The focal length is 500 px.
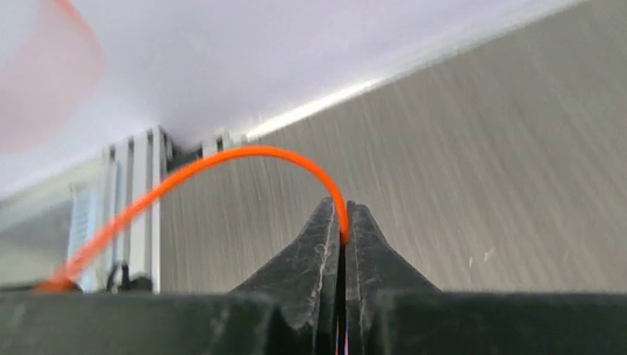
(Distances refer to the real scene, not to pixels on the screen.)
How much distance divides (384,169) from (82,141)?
41.6 centimetres

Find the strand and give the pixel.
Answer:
(242, 151)

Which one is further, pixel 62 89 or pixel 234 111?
pixel 234 111

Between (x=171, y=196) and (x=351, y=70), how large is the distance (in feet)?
0.908

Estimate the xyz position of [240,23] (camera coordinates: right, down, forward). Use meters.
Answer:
(-0.084, -0.178, 0.582)

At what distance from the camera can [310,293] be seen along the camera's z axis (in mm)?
81

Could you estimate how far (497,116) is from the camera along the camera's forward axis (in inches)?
20.03

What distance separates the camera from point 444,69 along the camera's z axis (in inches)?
22.35

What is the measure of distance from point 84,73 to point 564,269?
21.78 inches

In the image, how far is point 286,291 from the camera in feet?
0.271

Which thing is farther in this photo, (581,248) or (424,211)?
(424,211)

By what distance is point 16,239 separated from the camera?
69.2 centimetres

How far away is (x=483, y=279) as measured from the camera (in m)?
0.432

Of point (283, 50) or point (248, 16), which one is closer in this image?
point (248, 16)

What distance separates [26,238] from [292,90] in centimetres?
39.8

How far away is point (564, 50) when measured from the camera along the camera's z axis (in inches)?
20.34

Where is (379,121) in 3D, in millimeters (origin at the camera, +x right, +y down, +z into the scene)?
(76, -64, 565)

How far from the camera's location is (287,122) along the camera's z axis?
2.033ft
